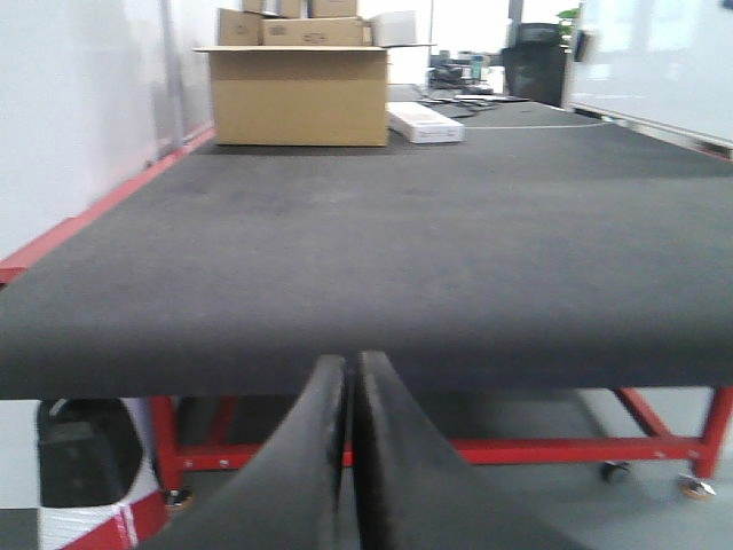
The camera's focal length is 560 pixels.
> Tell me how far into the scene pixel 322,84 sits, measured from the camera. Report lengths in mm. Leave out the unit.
1447
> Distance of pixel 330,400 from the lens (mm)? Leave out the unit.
94
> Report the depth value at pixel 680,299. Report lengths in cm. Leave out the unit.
62.5
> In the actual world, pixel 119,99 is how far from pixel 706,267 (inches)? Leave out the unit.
42.9
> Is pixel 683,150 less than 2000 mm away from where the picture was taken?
Yes
